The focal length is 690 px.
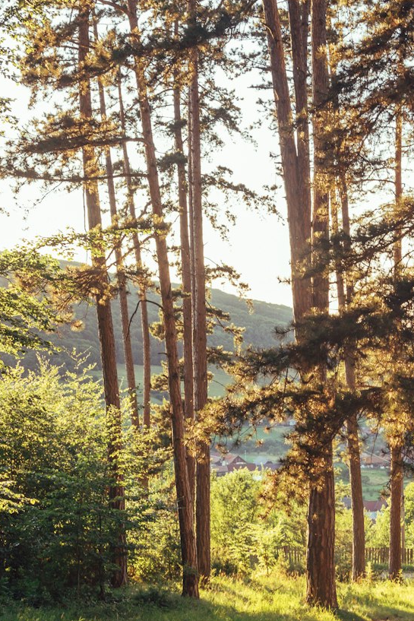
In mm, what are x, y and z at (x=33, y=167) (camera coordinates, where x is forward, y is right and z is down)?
(13386, -3425, -2809)

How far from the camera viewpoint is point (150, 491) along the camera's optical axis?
48.3ft

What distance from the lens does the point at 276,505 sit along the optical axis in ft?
34.2

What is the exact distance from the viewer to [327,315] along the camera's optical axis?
8.12m

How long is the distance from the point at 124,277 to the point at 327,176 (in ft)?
24.8

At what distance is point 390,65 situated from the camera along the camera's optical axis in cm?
805

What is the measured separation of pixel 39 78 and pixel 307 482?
9321 millimetres

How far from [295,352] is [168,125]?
669cm

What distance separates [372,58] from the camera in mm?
8003

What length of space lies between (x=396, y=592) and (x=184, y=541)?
23.2 ft

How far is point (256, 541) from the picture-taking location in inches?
1174

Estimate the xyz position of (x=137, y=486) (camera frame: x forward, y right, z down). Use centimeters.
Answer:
(1536, -155, 390)

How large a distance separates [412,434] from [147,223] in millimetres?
6220

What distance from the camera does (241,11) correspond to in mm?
8418

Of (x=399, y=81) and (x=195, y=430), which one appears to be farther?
(x=195, y=430)

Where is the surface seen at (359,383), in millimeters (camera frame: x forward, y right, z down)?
(10670, 2266, 1090)

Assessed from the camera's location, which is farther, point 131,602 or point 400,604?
point 400,604

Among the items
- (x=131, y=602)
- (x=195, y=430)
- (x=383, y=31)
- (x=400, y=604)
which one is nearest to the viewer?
(x=383, y=31)

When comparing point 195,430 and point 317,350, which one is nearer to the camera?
point 317,350

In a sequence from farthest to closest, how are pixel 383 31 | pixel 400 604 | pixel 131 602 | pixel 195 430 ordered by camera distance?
pixel 400 604
pixel 131 602
pixel 195 430
pixel 383 31

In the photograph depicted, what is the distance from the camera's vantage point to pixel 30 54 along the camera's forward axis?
12007 millimetres

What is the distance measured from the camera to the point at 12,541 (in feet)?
44.4

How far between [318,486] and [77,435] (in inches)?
280
